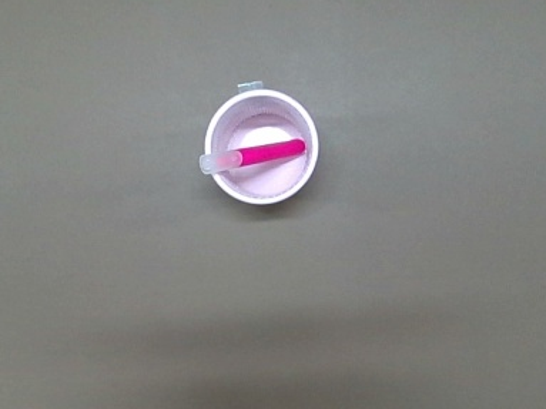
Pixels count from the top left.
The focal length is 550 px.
In the real scene, pixel (454, 224) and the marker seen at (267, 153) are separated by 196 mm, point to point.
The camera is separated from the marker seen at (267, 153) by 475 mm.
Pixel (127, 356) sits 540 mm from the camera.
Pixel (126, 268) appears at a camera distance of 538 mm.
The z-distance from the camera to pixel (371, 372) is 537 mm.
The distance from the camera to pixel (392, 375) is 537 mm.
